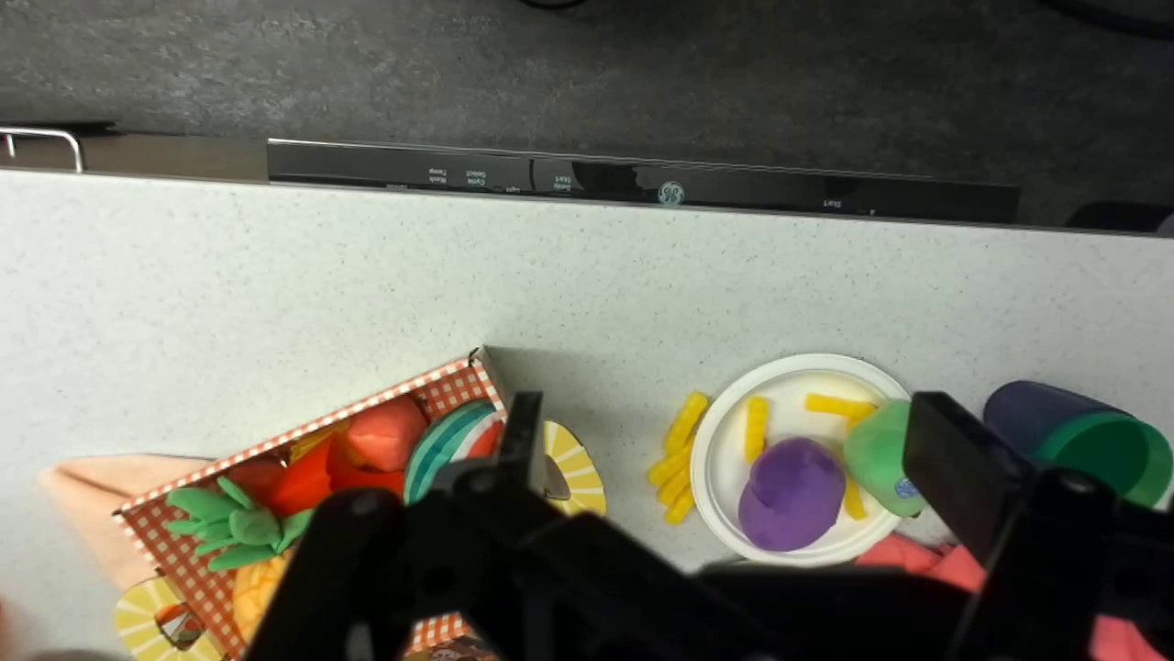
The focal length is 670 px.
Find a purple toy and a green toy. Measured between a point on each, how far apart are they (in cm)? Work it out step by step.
Purple toy: at (790, 496), depth: about 45.8 cm
Green toy: at (876, 454), depth: about 45.7 cm
Difference across the image: about 6.5 cm
Depth difference = 45.8 - 45.7 = 0.1 cm
Total distance = sqrt(difference across the image^2 + depth difference^2) = sqrt(6.5^2 + 0.1^2) = 6.5 cm
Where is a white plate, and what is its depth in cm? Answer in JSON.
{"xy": [704, 476], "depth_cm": 50.3}
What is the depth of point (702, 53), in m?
1.19
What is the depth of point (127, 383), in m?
0.52
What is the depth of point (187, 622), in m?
0.46
